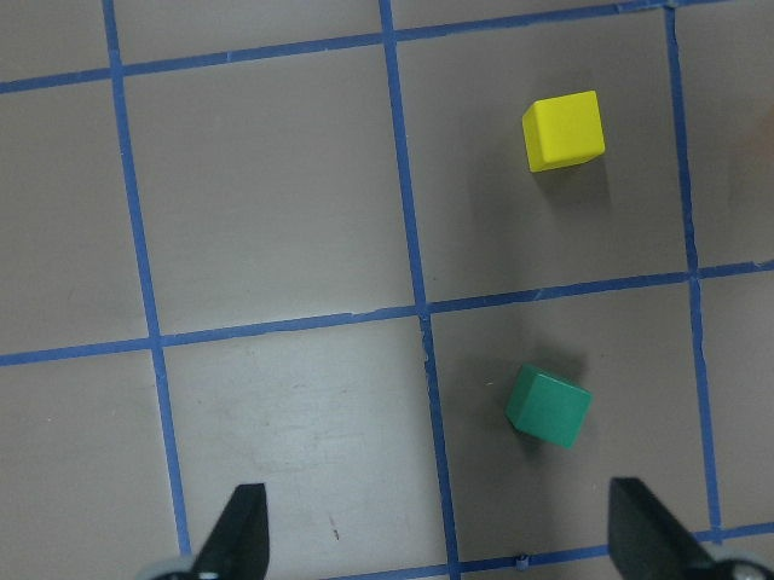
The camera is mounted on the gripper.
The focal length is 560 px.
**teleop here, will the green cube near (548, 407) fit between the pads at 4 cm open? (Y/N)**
N

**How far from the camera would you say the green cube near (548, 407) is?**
452 mm from the camera.

